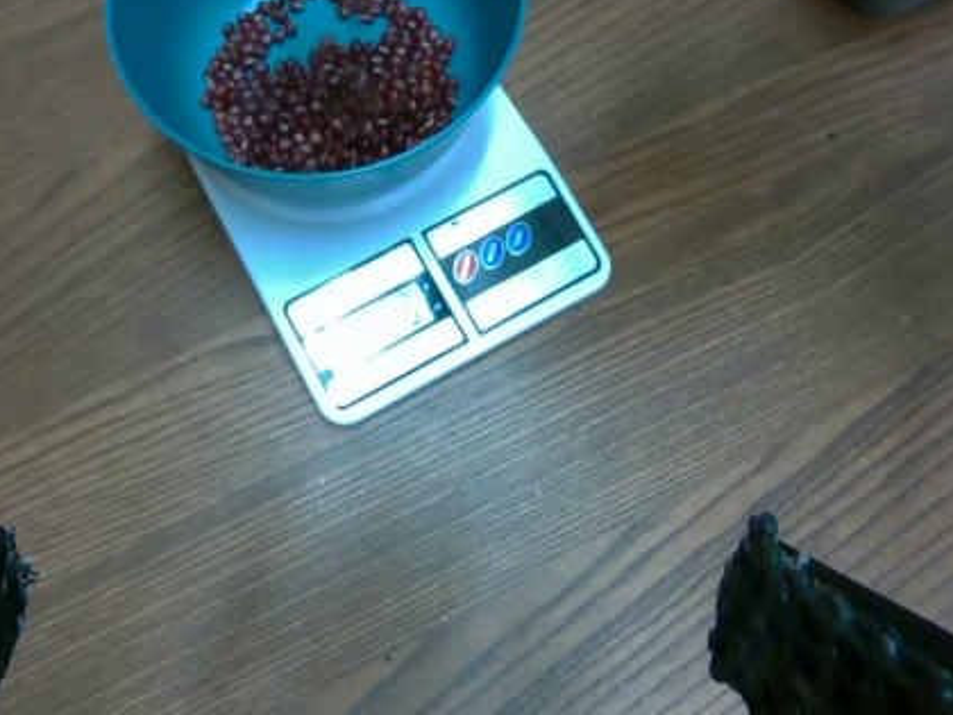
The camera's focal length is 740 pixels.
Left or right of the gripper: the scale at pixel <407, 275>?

Pretty sure it's right.

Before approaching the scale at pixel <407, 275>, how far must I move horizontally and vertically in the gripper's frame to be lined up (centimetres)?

It's 1.2 centimeters right and 6.6 centimeters down.

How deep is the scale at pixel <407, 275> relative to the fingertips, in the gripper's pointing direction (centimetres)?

Close to 24.5 centimeters.

